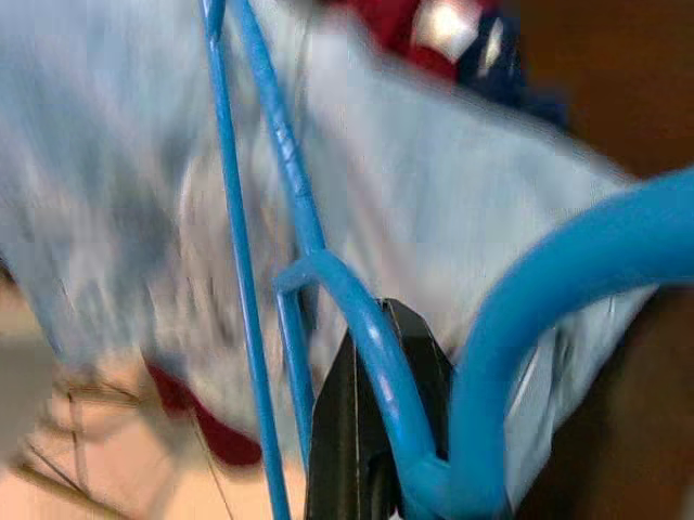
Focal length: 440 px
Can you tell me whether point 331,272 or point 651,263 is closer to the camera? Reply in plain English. Point 651,263 is closer to the camera.
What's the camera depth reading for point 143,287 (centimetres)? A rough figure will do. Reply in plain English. Around 18 cm.
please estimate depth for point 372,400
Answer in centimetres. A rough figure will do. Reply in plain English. Somewhere near 7 cm.
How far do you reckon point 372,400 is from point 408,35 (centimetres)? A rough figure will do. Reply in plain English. My estimate is 24 cm.
